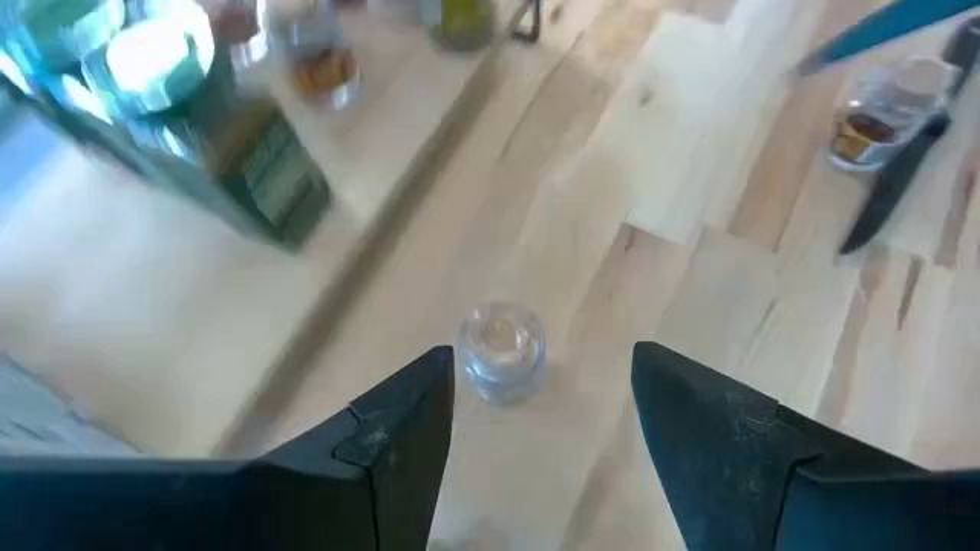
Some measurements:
Nudging the spice jar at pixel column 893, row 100 sideways with fingers on its left side in the camera's view: toward the gripper or away from the gripper?
Away from the gripper
If the next step is grabbing the spice jar, which way, left or right in the camera image, should the gripper head?
Right
